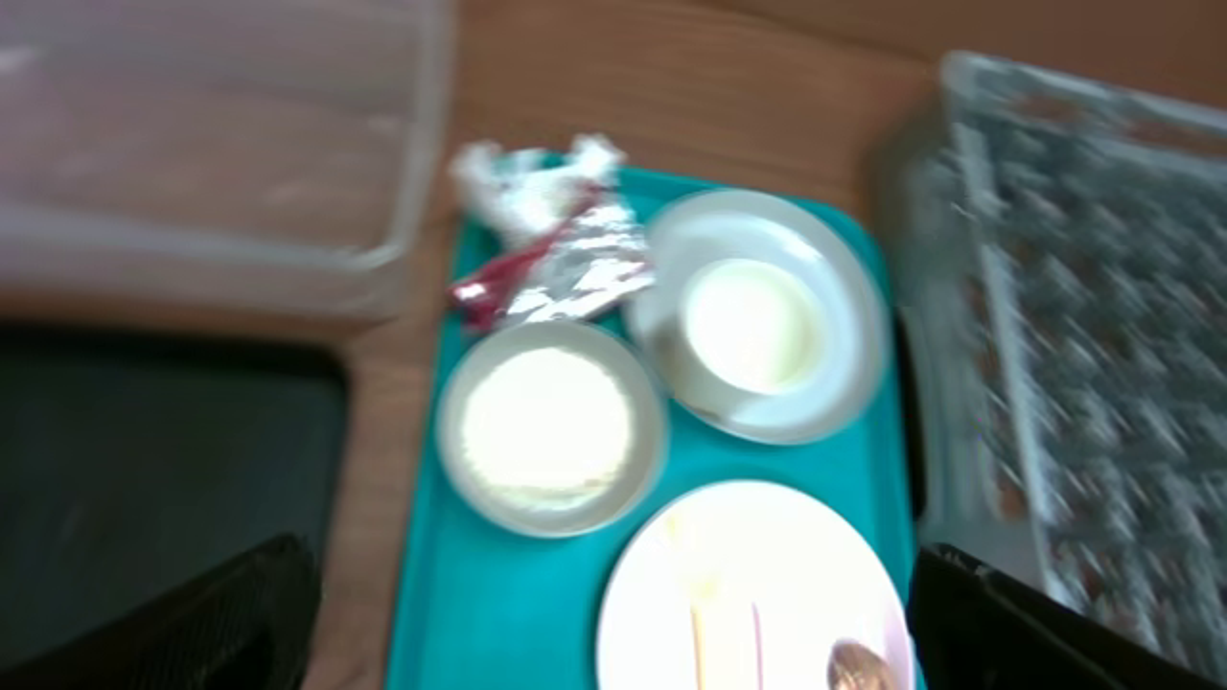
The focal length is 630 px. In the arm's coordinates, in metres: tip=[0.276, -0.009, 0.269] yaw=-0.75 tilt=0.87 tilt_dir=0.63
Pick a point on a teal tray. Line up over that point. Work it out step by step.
Teal tray: pixel (501, 587)
Going straight down, the gripper lands at: (497, 593)
Gap right in the picture: about 0.002 m
Gap up in the picture: about 0.003 m
Picture right, in the arm's axes = (cos(yaw), sin(yaw)) = (cos(-0.75), sin(-0.75)) = (0.732, -0.682)
Picture up, in the arm's axes = (-sin(yaw), cos(yaw)) = (0.682, 0.732)
Move = gap right * picture right + gap up * picture up = 0.002 * (0.732, -0.682) + 0.003 * (0.682, 0.732) = (0.004, 0.001) m
Target = tip + move = (0.276, -0.009) + (0.004, 0.001) = (0.280, -0.008) m
Length of the move = sqrt(0.004^2 + 0.001^2) = 0.004 m
Already lined up (within 0.02 m)? 0.004 < 0.02, so yes
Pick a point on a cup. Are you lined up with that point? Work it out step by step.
Cup: pixel (752, 334)
Going straight down, the gripper lands at: (497, 593)
Gap right in the picture: about 0.120 m
Gap up in the picture: about 0.131 m
Picture right, in the arm's axes = (cos(yaw), sin(yaw)) = (cos(-0.75), sin(-0.75)) = (0.732, -0.682)
Picture up, in the arm's axes = (-sin(yaw), cos(yaw)) = (0.682, 0.732)
Move = gap right * picture right + gap up * picture up = 0.120 * (0.732, -0.682) + 0.131 * (0.682, 0.732) = (0.177, 0.014) m
Target = tip + move = (0.276, -0.009) + (0.177, 0.014) = (0.453, 0.005) m
Length of the move = sqrt(0.177^2 + 0.014^2) = 0.178 m
Lined up (within 0.02 m)? 0.178 >= 0.02, so no
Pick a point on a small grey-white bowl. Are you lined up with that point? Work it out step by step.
Small grey-white bowl: pixel (543, 520)
Going straight down, the gripper lands at: (497, 593)
Gap right in the picture: about 0.022 m
Gap up in the picture: about 0.038 m
Picture right, in the arm's axes = (cos(yaw), sin(yaw)) = (cos(-0.75), sin(-0.75)) = (0.732, -0.682)
Picture up, in the arm's axes = (-sin(yaw), cos(yaw)) = (0.682, 0.732)
Move = gap right * picture right + gap up * picture up = 0.022 * (0.732, -0.682) + 0.038 * (0.682, 0.732) = (0.042, 0.013) m
Target = tip + move = (0.276, -0.009) + (0.042, 0.013) = (0.318, 0.004) m
Length of the move = sqrt(0.042^2 + 0.013^2) = 0.044 m
Lined up (within 0.02 m)? 0.044 >= 0.02, so no
